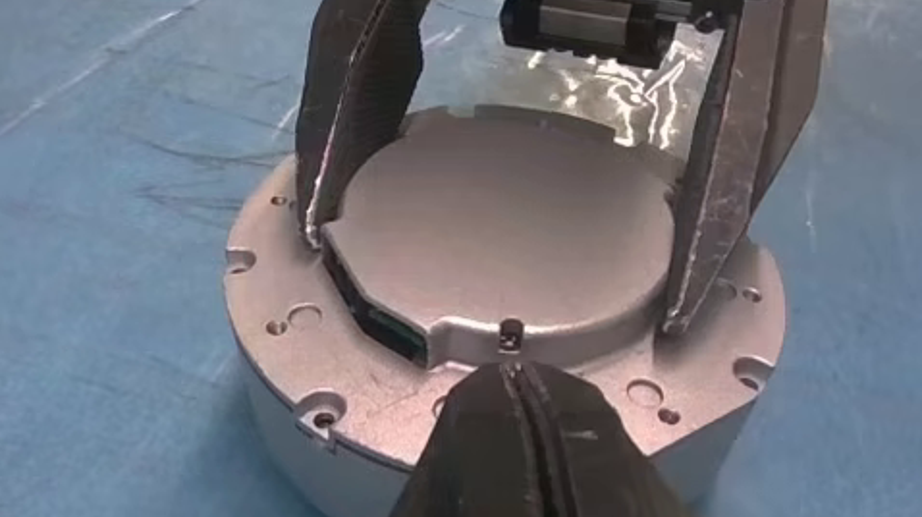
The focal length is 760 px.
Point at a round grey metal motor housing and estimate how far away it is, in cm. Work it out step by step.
Pixel: (502, 232)
Endpoints: (239, 344), (779, 278)
Size in pixels = sqrt((779 - 239)^2 + (344 - 278)^2) = 544 px
Real size: about 8.9 cm
Distance from the camera = focal length * real size / size in pixels = 760 * 8.9 / 544 = 12.4 cm
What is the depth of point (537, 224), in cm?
12.3
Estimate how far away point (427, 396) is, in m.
0.109
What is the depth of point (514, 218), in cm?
12.4
